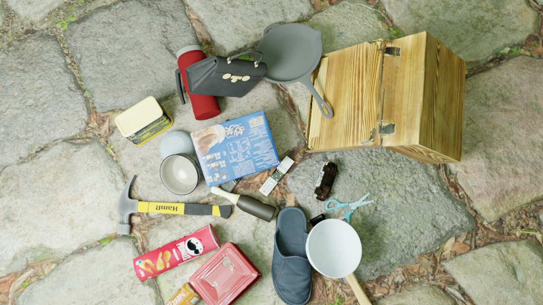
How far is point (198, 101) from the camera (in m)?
1.196
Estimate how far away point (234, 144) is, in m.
1.137
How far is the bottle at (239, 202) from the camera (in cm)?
118.9
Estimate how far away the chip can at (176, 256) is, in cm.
117.6
